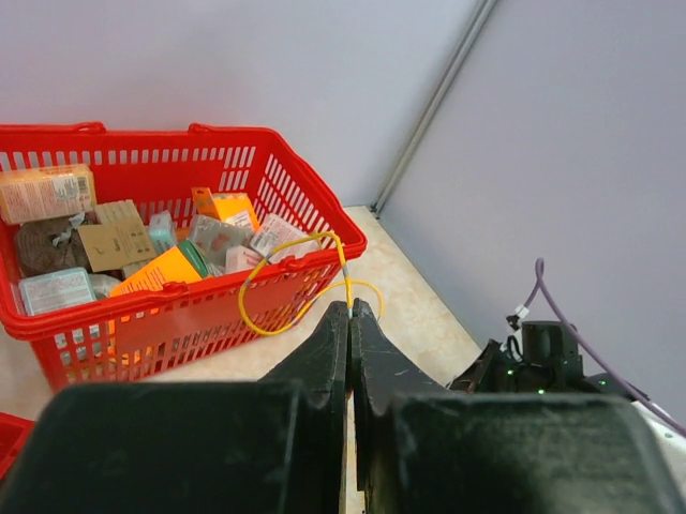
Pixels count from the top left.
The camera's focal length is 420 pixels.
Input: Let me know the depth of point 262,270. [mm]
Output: 518 mm
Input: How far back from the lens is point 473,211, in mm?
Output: 973 mm
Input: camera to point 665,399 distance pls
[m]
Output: 0.726 m
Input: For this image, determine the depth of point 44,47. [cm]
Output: 54.0 cm
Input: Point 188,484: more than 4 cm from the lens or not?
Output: no
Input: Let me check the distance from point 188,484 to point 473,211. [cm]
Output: 99.8 cm
